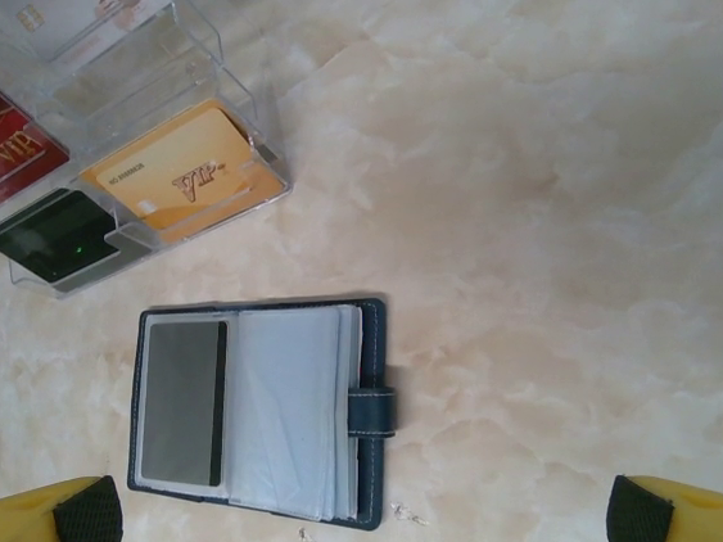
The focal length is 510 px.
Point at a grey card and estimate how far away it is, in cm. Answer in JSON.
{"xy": [184, 401], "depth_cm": 27.0}
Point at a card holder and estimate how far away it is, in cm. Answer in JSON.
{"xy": [258, 409], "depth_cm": 24.7}
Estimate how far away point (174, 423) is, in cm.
27.1
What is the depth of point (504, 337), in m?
0.21
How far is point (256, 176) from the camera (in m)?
0.26
